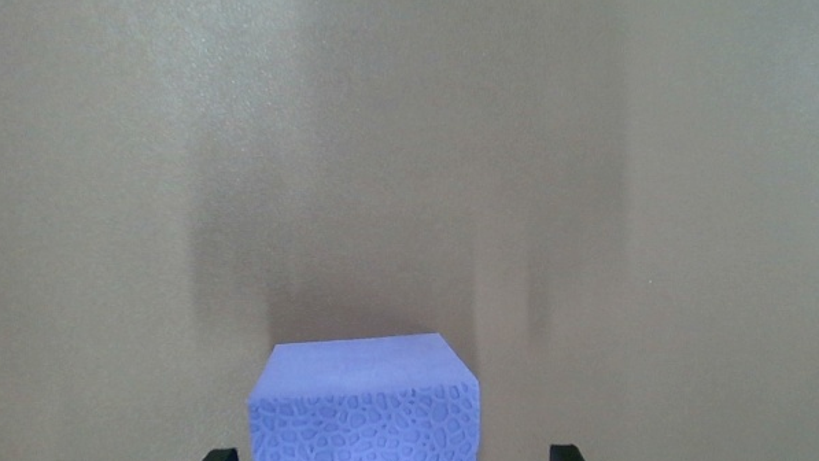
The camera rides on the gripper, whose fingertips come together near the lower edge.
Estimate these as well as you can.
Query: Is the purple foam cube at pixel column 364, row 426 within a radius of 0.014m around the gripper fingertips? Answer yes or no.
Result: No
